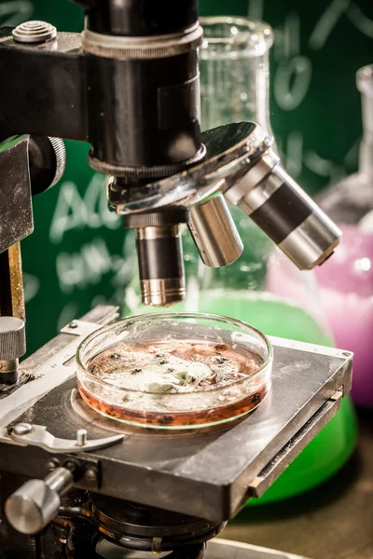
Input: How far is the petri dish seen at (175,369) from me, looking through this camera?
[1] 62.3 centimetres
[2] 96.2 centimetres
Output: 1
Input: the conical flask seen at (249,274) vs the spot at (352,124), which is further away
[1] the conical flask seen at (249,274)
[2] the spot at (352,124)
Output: 2
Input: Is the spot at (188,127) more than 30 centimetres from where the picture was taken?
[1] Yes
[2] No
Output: 1
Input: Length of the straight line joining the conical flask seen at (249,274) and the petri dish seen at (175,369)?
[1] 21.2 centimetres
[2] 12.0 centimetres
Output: 1
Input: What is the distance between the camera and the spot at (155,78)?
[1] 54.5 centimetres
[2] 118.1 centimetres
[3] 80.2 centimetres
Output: 1
